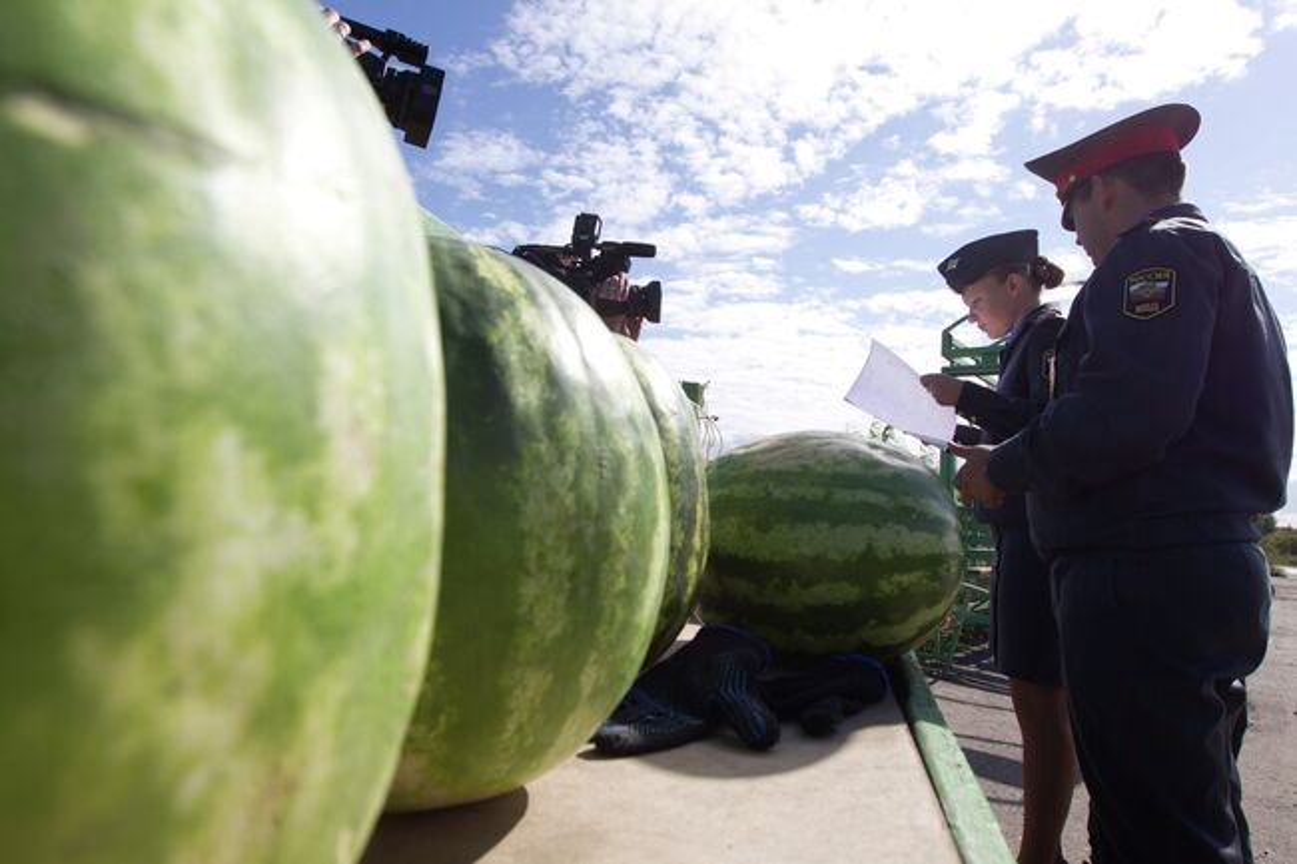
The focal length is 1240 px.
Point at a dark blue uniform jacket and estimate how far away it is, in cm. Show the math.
Pixel: (1160, 400)
Endpoints: (1108, 547), (1216, 232)
Apparent size = sqrt((1216 - 1108)^2 + (547 - 232)^2) = 333 px
Actual size: about 50.1 cm
Depth = focal length * actual size / apparent size = 1240 * 50.1 / 333 = 186.6 cm
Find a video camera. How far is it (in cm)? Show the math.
Pixel: (597, 268)
Endpoints: (515, 246), (661, 302)
Apparent size = sqrt((661 - 515)^2 + (302 - 246)^2) = 156 px
Actual size: about 31.1 cm
Depth = focal length * actual size / apparent size = 1240 * 31.1 / 156 = 247.2 cm
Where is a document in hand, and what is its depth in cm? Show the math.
Pixel: (900, 398)
Endpoints: (864, 368), (950, 439)
Apparent size = sqrt((950 - 864)^2 + (439 - 368)^2) = 112 px
Actual size: about 19.9 cm
Depth = focal length * actual size / apparent size = 1240 * 19.9 / 112 = 220.3 cm
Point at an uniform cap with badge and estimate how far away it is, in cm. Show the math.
Pixel: (1116, 148)
Endpoints: (1038, 176), (1196, 110)
Apparent size = sqrt((1196 - 1038)^2 + (176 - 110)^2) = 171 px
Actual size: about 30.4 cm
Depth = focal length * actual size / apparent size = 1240 * 30.4 / 171 = 220.4 cm
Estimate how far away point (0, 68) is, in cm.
75.1
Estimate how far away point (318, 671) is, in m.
0.80
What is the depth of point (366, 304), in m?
0.82
